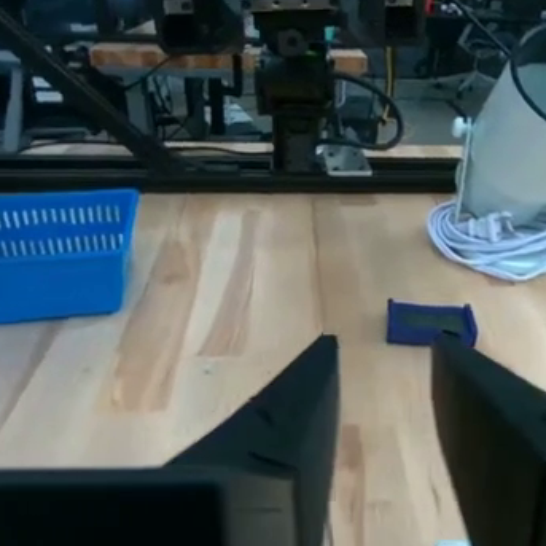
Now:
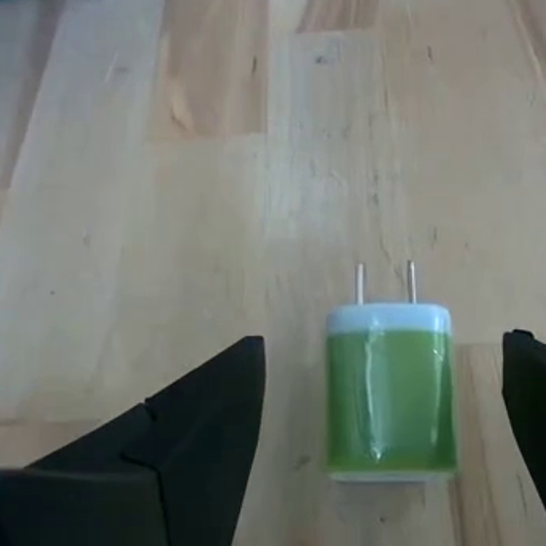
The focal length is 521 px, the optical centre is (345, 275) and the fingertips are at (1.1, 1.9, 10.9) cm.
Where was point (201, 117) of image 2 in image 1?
[128, 400]
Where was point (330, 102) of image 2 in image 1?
[207, 396]
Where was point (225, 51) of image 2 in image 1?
[152, 364]
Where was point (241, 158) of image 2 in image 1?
[147, 424]
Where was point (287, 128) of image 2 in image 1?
[179, 408]
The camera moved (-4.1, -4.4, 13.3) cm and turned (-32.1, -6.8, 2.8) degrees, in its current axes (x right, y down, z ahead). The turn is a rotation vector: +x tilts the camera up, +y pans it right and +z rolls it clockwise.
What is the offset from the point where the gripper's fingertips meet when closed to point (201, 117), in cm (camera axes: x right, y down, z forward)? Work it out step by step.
Same point in image 1: (128, 400)
Lens distortion: small
Without the rotation = (128, 400) rotated by (32.1, 6.8, -2.8) degrees = (194, 109)
Shift in y = 109 − 117 = -8 px, too small to triangulate
Depth by eye ≈ 18.2 cm
Right of the camera = (x − centre x) × depth ÷ focal length = (201 − 345) × 18.2 ÷ 521 = -5.0 cm
Down from the camera = (y − centre y) × depth ÷ focal length = (117 − 275) × 18.2 ÷ 521 = -5.5 cm
From the fingertips = (right, down, depth) − fingertips = (-5.0, -5.5, 18.2) − (1.1, 1.9, 10.9) = (-6.1, -7.4, 7.3) cm
Between the fingers? no
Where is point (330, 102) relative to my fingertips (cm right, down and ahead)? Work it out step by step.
Same point in image 1: (207, 396)
Lens distortion: small
Without the rotation = (207, 396) rotated by (32.1, 6.8, -2.8) degrees = (269, 101)
Shift in x = 269 − 330 = -61 px
Pixels from centre = 269 − 345 = -76 px
Depth = (focal length × move right − pixels from centre × move ahead) ÷ shift = (521 × (-4.1) − (-76) × 13.3) ÷ (-61) = (-2136.1 − (-1010.8)) ÷ (-61) = -1125.3 ÷ (-61) = 18.4 cm
Right of the camera = (x − centre x) × depth ÷ focal length = (330 − 345) × 18.4 ÷ 521 = -0.5 cm
Down from the camera = (y − centre y) × depth ÷ focal length = (102 − 275) × 18.4 ÷ 521 = -6.1 cm
From the fingertips = (right, down, depth) − fingertips = (-0.5, -6.1, 18.4) − (1.1, 1.9, 10.9) = (-1.6, -8.0, 7.5) cm
Between the fingers? no
